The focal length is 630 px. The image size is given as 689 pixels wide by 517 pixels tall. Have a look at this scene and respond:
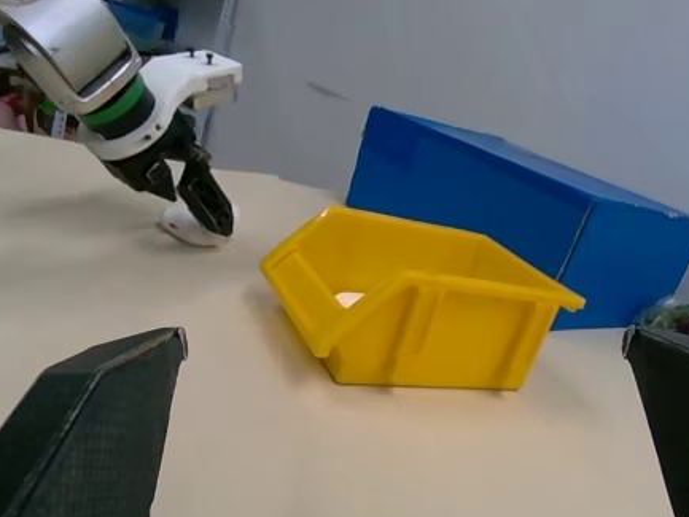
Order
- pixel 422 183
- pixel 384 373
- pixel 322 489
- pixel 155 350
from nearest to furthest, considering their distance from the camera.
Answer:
pixel 155 350 → pixel 322 489 → pixel 384 373 → pixel 422 183

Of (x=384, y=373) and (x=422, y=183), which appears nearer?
(x=384, y=373)

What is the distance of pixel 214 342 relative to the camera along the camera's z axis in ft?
1.22

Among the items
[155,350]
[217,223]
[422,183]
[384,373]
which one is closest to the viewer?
[155,350]

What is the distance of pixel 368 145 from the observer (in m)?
0.79

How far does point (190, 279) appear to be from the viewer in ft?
1.48

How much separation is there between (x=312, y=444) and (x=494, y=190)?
39.0 cm

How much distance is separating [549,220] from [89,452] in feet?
1.79

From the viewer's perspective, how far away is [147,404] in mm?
83

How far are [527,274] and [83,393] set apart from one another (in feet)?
1.38

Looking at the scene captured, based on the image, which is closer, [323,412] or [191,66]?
[323,412]

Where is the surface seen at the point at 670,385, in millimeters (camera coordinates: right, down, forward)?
(46, 18, 85)

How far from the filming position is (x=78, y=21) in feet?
1.28

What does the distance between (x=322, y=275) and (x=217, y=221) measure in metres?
0.11

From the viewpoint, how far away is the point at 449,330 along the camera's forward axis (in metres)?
0.38

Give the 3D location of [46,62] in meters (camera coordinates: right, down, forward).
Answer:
(-0.178, -0.117, 0.390)

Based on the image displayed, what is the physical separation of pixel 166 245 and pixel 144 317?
0.439ft

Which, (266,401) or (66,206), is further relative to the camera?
(66,206)

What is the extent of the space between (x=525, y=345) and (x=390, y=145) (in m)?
0.40

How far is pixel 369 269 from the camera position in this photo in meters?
0.47

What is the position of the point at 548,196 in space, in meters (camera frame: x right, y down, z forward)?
(0.186, -0.057, 0.567)

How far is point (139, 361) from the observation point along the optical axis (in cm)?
8.1

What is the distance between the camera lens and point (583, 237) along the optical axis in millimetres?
544
